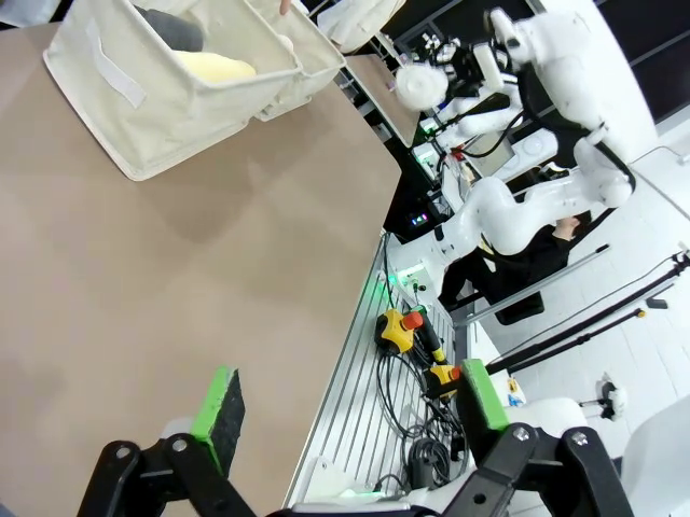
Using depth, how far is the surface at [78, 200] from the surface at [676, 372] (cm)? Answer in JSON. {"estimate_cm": 259.0}
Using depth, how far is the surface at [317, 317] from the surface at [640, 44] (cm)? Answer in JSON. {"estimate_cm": 455.4}
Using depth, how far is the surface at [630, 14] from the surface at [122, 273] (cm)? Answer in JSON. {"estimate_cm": 472.0}
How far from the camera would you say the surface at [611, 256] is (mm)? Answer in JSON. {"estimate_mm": 2687}
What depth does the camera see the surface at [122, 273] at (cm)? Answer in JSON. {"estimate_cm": 31.1}
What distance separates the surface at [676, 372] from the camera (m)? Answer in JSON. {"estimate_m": 1.594}
